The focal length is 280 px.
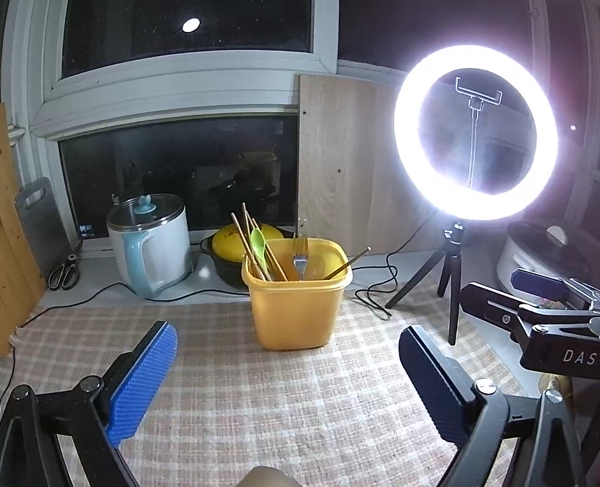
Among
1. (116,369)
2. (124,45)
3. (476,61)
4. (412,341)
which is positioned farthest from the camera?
(124,45)

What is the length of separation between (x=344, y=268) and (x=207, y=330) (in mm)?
246

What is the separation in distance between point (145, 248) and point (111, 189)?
0.282m

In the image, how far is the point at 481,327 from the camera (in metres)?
0.458

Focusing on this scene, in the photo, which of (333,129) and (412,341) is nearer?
(412,341)

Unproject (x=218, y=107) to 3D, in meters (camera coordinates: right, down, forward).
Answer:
(-0.166, -0.284, 0.520)

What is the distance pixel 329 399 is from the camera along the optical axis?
1.117 feet

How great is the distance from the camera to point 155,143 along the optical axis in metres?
0.563

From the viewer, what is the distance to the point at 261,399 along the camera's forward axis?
1.099 feet

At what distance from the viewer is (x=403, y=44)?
55.3cm

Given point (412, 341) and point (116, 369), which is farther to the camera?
point (412, 341)

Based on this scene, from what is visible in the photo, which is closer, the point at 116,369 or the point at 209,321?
the point at 116,369

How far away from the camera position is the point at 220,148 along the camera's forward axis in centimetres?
61.1

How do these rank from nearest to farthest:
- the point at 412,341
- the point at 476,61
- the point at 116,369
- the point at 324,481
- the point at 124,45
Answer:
the point at 116,369 → the point at 412,341 → the point at 324,481 → the point at 476,61 → the point at 124,45

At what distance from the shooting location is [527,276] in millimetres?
188

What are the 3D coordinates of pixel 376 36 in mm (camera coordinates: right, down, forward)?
(193, -503, 534)

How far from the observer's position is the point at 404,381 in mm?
367

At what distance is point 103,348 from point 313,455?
0.364 m

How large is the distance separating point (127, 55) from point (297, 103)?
1.288 feet

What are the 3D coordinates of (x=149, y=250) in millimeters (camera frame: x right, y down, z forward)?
(-269, 12, 455)

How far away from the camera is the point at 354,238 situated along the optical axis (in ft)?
2.165

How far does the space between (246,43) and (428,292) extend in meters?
0.656

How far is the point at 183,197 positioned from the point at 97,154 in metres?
0.257
